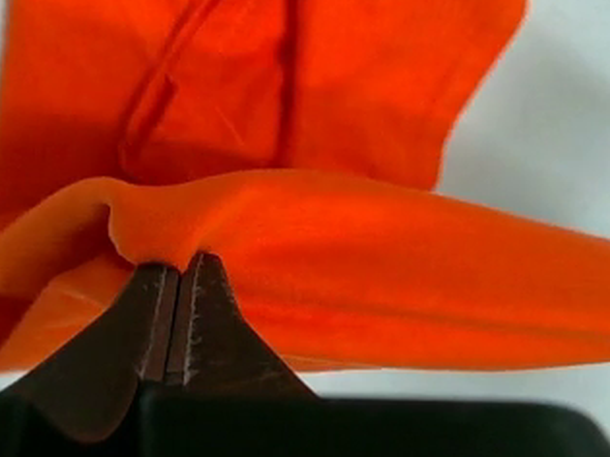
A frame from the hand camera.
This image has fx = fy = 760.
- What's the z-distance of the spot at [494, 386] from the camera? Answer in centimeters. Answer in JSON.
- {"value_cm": 48.4}
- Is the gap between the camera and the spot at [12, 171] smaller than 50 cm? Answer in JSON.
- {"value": true}
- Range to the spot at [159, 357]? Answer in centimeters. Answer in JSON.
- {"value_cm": 9.2}
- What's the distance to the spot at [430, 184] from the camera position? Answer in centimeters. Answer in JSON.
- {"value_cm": 35.6}
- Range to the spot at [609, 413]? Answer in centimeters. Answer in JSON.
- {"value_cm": 60.7}
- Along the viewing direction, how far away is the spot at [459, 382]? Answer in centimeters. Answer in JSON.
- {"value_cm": 45.9}
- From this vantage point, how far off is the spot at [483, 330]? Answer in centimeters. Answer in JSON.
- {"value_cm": 22.0}
